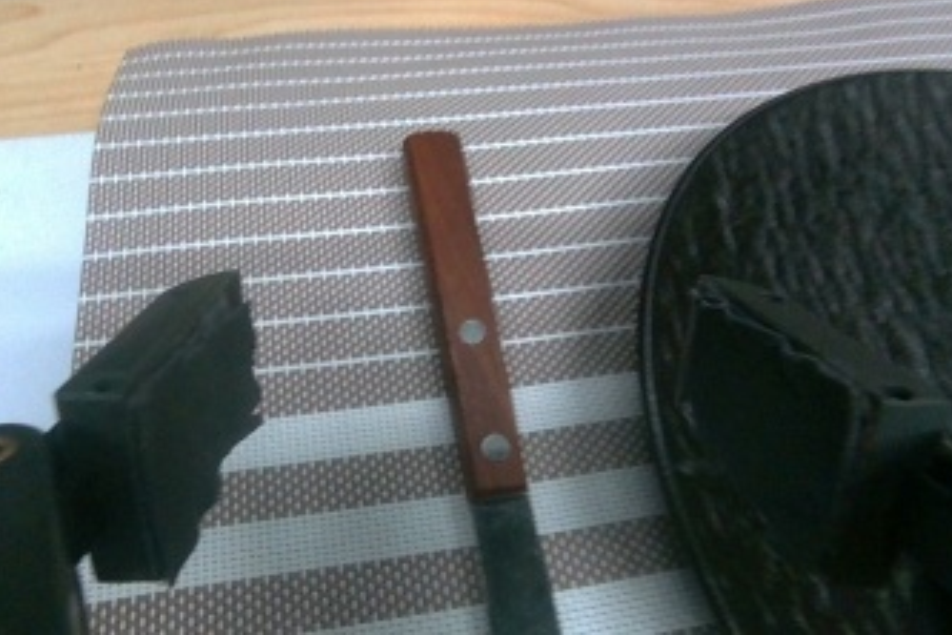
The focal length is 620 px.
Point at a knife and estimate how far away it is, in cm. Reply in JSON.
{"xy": [516, 584], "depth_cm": 12.5}
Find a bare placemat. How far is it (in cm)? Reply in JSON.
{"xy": [247, 184], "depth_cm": 17.9}
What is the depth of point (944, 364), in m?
0.149
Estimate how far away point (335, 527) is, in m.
0.135
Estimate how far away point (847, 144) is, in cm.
16.9
